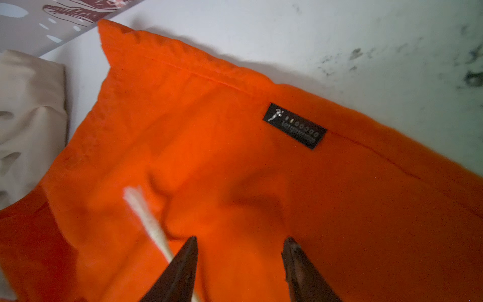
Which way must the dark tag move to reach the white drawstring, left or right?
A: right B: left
B: left
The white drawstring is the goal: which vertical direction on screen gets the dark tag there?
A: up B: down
B: down
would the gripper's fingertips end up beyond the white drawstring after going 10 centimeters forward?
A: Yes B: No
A: Yes
